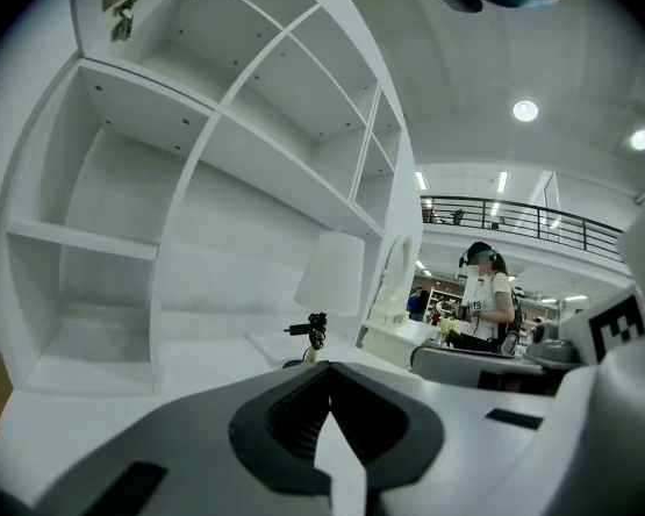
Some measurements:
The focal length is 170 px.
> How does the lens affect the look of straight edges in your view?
The wide-angle lens bends straight edges into curves, especially toward the sides of the image.
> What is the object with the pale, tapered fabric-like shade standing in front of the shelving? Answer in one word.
Lamp
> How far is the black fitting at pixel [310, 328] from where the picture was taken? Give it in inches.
Roughly 16.1 inches.
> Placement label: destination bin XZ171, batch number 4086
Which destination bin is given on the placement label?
Bin XZ171
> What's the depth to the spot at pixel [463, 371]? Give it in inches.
Roughly 3.6 inches.
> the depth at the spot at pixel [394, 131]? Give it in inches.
Roughly 31.6 inches.
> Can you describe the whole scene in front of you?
I'm looking at a white unit with empty open compartments, with my dark gripper jaws at the bottom of the view. To the right is a large indoor space where someone in a white top and dark cap is standing, and behind them is an upper level with a dark railing.
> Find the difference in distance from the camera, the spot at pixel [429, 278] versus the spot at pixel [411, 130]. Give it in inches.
Roughly 47.5 inches.
